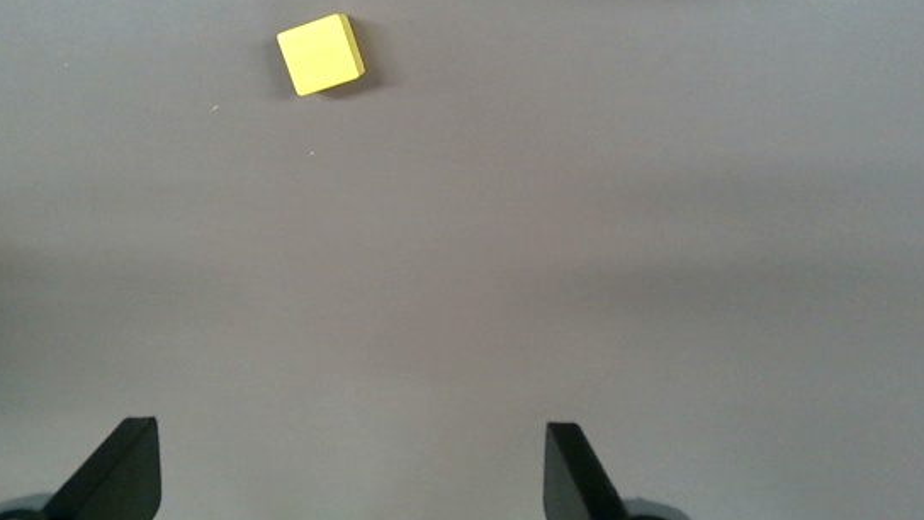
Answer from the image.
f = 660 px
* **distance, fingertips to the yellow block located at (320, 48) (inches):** 14.7
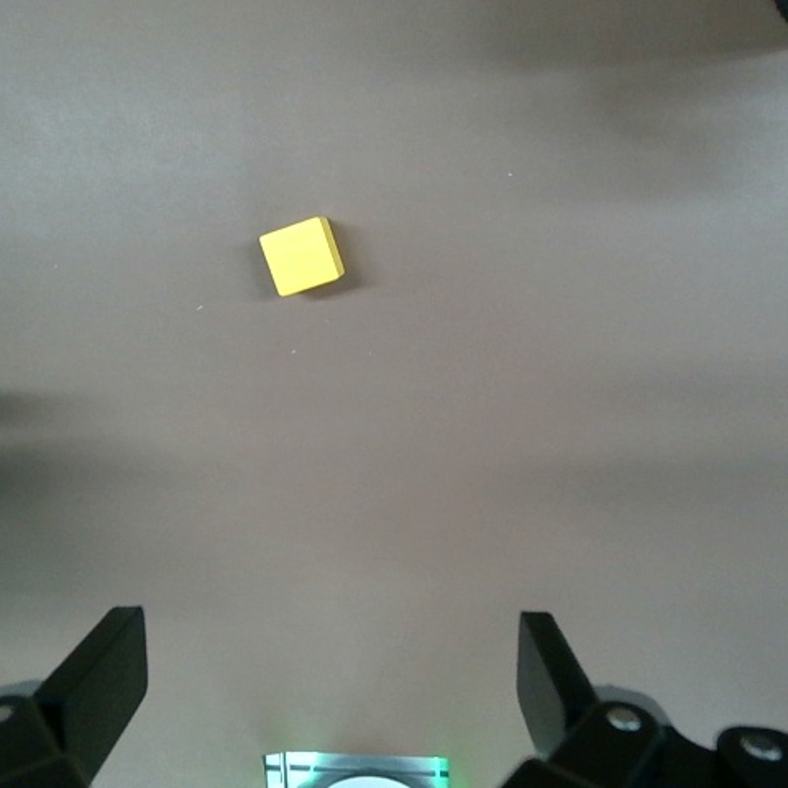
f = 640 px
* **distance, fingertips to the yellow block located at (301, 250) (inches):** 14.7
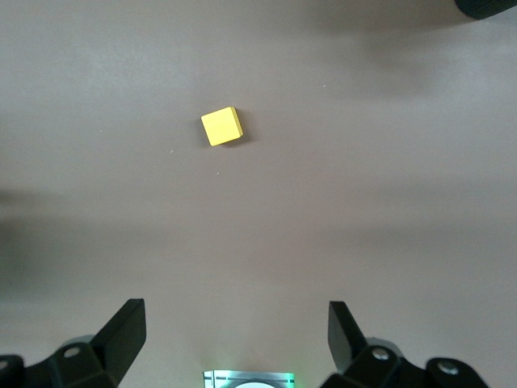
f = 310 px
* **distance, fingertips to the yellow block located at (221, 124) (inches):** 14.7
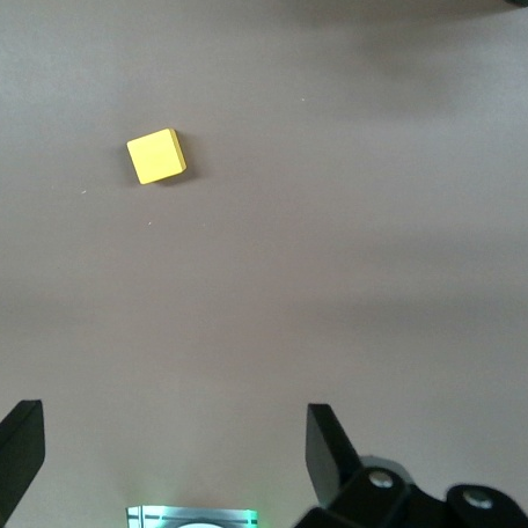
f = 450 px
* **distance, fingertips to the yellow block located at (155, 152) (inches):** 14.7
